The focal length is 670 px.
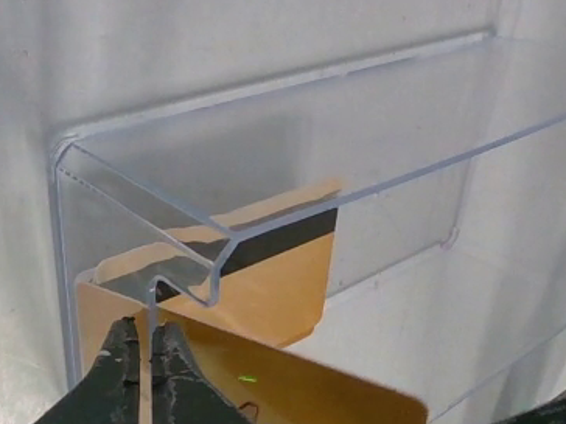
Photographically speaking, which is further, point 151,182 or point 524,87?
point 524,87

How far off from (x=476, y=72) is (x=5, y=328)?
7.97 inches

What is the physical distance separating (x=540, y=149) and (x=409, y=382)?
0.422 feet

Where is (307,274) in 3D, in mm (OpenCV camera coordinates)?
(7, 20, 216)

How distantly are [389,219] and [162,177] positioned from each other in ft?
0.391

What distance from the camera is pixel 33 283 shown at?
16.1cm

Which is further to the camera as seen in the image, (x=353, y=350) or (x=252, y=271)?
(x=353, y=350)

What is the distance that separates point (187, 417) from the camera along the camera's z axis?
0.088 metres

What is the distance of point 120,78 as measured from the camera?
0.159m

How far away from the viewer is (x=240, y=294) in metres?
0.194

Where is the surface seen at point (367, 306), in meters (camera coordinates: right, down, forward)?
(0.034, 0.040, 0.288)

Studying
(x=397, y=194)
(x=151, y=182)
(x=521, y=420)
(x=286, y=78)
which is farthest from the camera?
(x=397, y=194)

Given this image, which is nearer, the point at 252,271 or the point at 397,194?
the point at 252,271

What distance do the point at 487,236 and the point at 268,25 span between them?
195mm

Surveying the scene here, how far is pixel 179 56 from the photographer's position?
0.558 feet

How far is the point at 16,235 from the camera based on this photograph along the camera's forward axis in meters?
0.153

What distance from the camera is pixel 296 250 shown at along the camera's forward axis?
207mm

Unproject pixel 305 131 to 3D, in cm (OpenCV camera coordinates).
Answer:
(0.6, -2.5, 21.6)

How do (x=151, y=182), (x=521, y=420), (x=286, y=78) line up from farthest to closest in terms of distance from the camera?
(x=286, y=78) > (x=151, y=182) > (x=521, y=420)

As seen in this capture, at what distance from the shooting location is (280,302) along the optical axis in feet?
0.689

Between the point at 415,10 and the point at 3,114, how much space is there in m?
0.146

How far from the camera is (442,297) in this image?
33.5 cm

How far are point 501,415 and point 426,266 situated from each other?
21.6 cm
